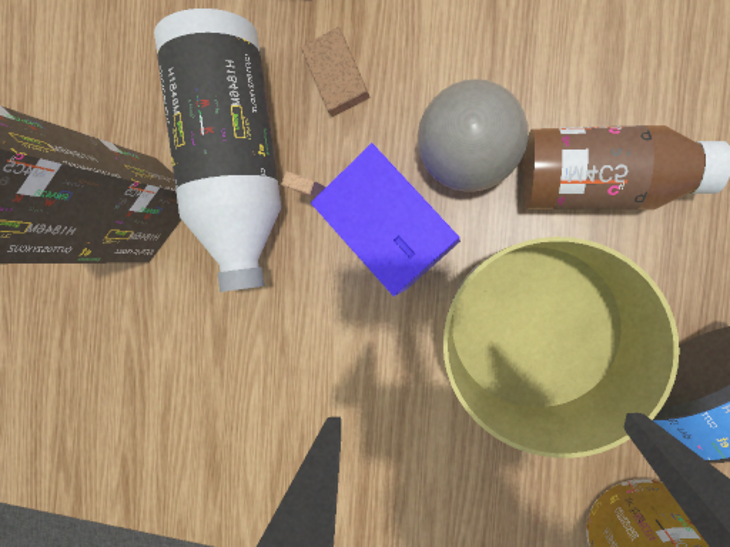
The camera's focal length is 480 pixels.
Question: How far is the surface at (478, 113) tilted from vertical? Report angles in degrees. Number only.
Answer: 80

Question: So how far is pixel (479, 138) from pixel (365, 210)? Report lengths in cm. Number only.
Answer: 7.5

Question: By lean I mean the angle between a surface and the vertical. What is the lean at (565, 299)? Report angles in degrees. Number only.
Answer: 90

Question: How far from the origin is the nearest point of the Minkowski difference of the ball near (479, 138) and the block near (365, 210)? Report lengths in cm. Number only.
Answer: 1.4

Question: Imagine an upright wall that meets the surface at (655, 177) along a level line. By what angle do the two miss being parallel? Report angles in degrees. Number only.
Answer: 68

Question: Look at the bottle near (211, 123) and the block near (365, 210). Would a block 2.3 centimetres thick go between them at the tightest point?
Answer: Yes

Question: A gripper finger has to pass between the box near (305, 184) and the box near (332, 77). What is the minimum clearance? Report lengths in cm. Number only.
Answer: 5.1

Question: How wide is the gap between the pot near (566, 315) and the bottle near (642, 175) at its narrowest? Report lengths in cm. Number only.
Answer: 2.1

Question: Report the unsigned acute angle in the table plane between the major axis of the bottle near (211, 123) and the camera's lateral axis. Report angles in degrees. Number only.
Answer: 82

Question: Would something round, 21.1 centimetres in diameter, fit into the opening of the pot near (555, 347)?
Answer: No

